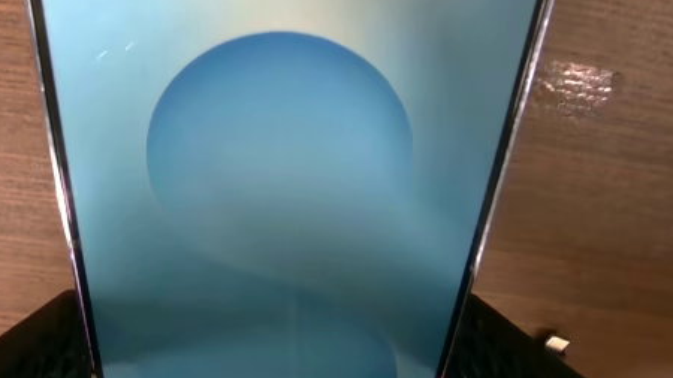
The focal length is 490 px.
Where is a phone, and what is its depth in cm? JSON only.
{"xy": [287, 21], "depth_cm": 6.5}
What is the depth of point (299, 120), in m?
0.071
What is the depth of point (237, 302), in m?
0.083
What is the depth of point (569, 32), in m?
0.140
